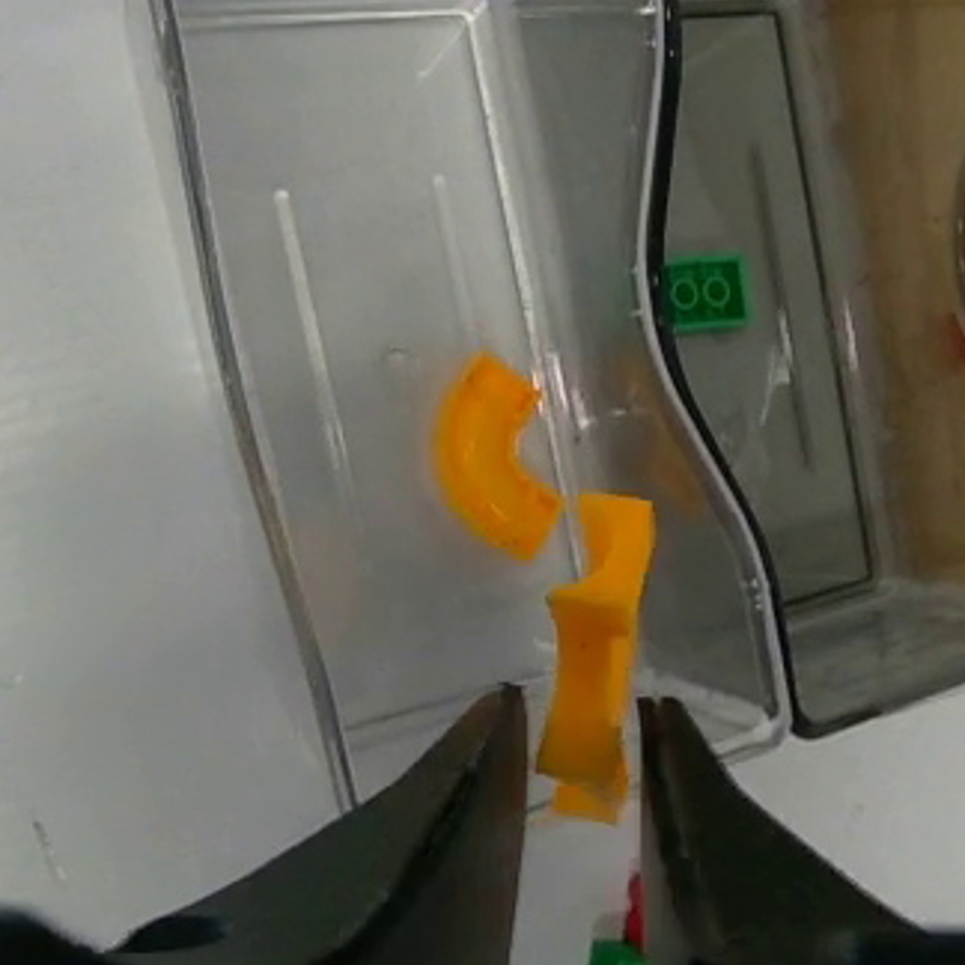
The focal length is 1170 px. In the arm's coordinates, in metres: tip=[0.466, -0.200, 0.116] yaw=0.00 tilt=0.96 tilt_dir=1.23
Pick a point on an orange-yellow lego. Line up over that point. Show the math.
Orange-yellow lego: at (504, 504)
Going straight down, the gripper lands at: (578, 717)
Offset right in the picture ~ 0.022 m, ignoring height (the point only appears left of the landing spot because of the viewpoint)
Offset up in the picture ~ 0.033 m
Picture right, in the arm's axes = (cos(yaw), sin(yaw)) = (cos(0.00), sin(0.00)) = (1.000, 0.000)
Picture up, in the arm's axes = (-sin(yaw), cos(yaw)) = (0.000, 1.000)
Move = offset right * picture right + offset up * picture up = 0.022 * (1.000, 0.000) + 0.033 * (0.000, 1.000) = (0.022, 0.033) m
New position = tip + move = (0.466, -0.200) + (0.022, 0.033) = (0.488, -0.167) m
Distance to move = sqrt(0.022**2 + 0.033**2) = 0.040 m
Already lined up (within 0.02 m)? 0.040 >= 0.02, so no
